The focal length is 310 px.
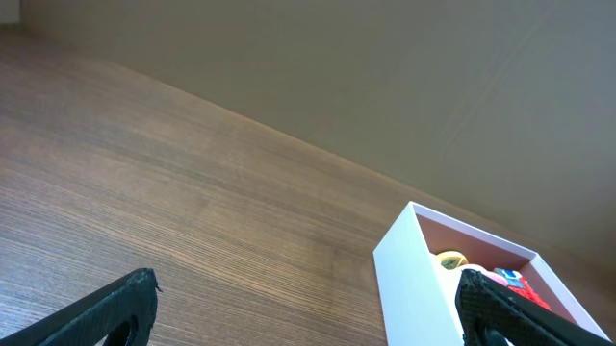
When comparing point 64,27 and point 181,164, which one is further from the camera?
point 64,27

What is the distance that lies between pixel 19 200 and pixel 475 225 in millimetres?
693

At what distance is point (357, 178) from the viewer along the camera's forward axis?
58.4 centimetres

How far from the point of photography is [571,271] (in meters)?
0.629

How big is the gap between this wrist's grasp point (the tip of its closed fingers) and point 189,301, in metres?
0.202

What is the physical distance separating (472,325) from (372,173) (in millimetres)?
553

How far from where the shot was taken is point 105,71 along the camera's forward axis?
529 mm

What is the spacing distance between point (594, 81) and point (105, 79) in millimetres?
820

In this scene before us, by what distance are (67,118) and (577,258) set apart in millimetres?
1005

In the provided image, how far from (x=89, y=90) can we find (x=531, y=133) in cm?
75.5

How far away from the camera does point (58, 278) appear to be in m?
0.231

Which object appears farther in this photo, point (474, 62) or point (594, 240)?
point (594, 240)

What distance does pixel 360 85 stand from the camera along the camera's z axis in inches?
22.15

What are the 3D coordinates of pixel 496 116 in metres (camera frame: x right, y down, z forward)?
(0.344, -0.105, 0.570)

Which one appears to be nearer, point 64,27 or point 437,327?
point 437,327

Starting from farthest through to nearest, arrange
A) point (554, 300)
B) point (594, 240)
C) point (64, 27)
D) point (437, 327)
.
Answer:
point (594, 240) > point (64, 27) > point (554, 300) > point (437, 327)

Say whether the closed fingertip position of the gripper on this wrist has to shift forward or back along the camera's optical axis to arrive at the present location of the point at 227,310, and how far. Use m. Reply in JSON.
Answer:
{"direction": "forward", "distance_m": 0.169}

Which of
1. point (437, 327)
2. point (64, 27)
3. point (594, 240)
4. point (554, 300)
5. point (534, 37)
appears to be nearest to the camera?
point (437, 327)

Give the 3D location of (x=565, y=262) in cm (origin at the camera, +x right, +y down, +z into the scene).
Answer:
(54.5, 18.9, 65.6)

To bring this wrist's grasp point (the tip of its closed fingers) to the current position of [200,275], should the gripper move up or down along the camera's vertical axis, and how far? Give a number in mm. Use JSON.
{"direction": "down", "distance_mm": 58}

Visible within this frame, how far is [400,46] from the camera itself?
20.70 inches

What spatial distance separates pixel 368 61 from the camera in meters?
0.542

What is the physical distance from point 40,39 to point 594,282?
1.140 meters

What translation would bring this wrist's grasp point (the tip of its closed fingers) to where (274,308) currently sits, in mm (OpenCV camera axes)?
(-30, 90, 189)

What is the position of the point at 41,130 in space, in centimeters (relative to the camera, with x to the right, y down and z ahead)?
(-30.4, -5.0, 35.2)

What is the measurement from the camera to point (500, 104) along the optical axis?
558 mm

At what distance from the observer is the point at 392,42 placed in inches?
20.61
